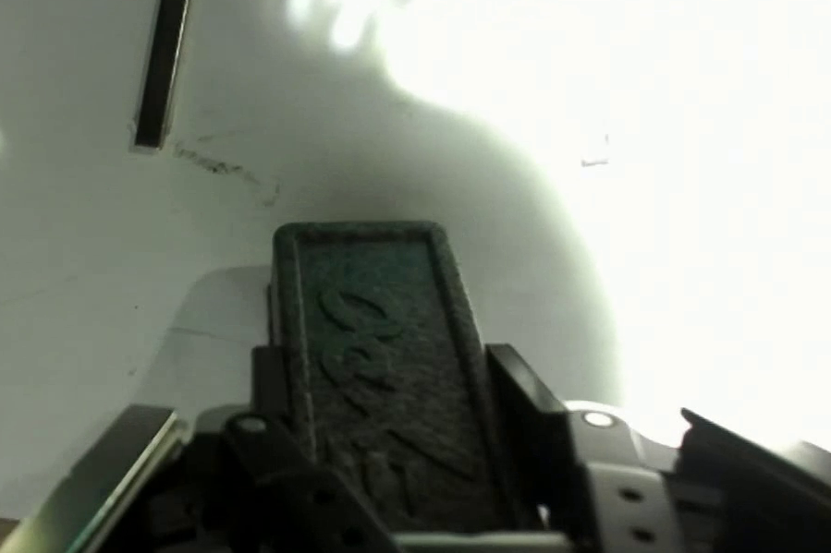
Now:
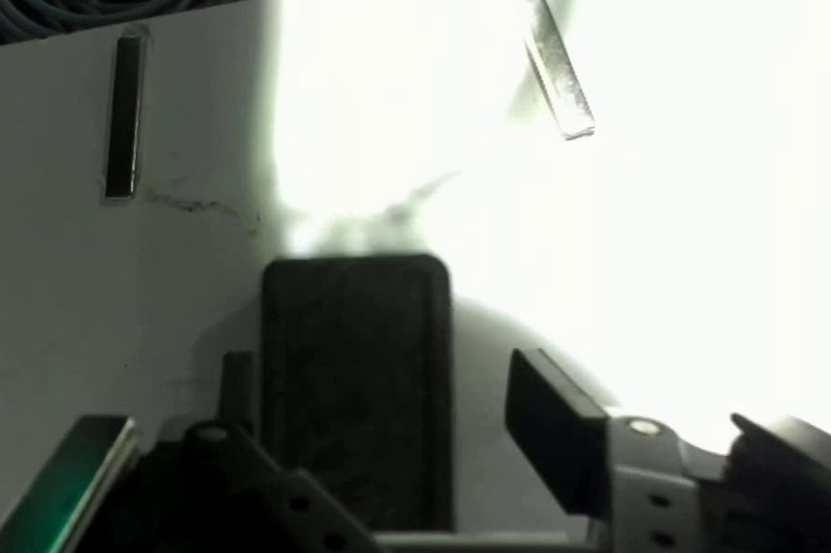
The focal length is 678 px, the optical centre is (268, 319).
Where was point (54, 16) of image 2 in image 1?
out of view
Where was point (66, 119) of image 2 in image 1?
[103, 54]
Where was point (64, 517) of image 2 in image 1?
on the gripper
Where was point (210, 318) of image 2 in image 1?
[219, 279]
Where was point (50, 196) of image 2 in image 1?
[81, 132]
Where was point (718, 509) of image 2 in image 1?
on the gripper
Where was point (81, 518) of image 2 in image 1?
on the gripper
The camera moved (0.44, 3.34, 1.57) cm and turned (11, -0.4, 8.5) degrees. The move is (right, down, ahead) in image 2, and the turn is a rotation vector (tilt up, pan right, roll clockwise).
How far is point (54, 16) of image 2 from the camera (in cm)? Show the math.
In image 1: out of view, so can't triangulate
Depth ≈ 28.0 cm
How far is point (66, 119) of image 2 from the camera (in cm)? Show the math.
In image 1: (103, 54)
Lens distortion: small
Without the rotation = (103, 54) rotated by (-11, 0.4, -8.5) degrees = (90, 220)
Shift in y = 220 - 119 = 101 px
Pixels from centre = 220 - 319 = -99 px
Depth = (focal length * move down - pixels from centre * move ahead) / shift = (678 * 3.34 - (-99) * 1.57) / 101 = (2264.52 - (-155.43)) / 101 = 2419.95 / 101 = 24.0 cm
